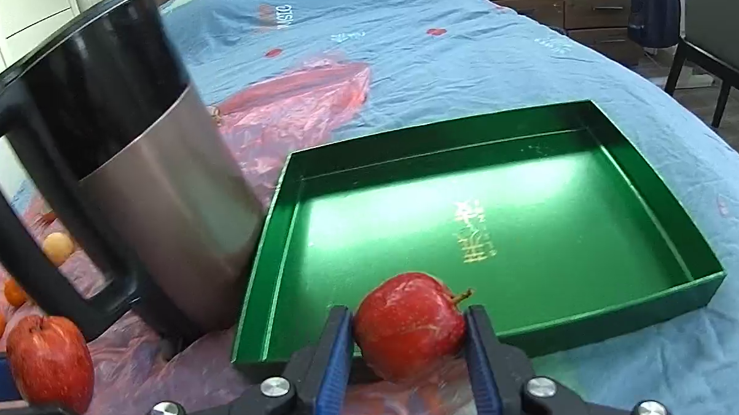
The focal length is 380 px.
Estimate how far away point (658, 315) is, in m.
0.18
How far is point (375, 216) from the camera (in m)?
0.30
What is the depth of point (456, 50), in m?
0.55
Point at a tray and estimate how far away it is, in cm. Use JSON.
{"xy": [535, 208], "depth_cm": 27.5}
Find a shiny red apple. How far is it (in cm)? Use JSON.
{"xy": [409, 325], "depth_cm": 10.4}
